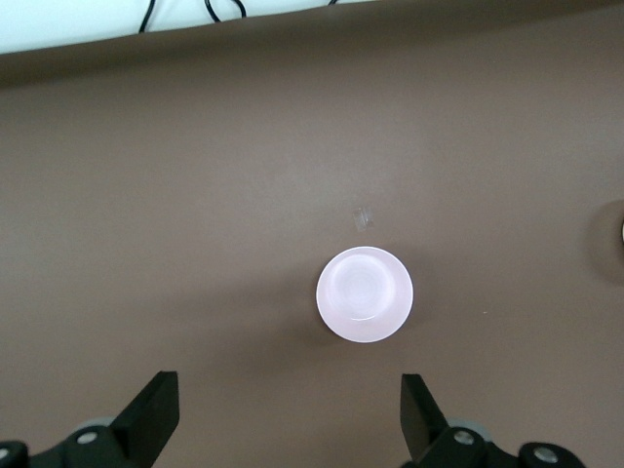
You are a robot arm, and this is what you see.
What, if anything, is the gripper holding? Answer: Nothing
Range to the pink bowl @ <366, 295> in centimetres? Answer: 50.7
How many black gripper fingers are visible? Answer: Two
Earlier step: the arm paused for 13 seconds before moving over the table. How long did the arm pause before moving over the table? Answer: 13 seconds
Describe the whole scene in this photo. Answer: A small, round, pale dish sits on a plain brownish surface near the middle of the view. Two black gripper fingers reach in from the bottom corners, and dark cables cross a bright strip at the top. Part of another round shape is cut off at the right edge.
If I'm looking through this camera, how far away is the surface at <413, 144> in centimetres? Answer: 50.2
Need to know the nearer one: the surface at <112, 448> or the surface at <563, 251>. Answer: surface at <112, 448>
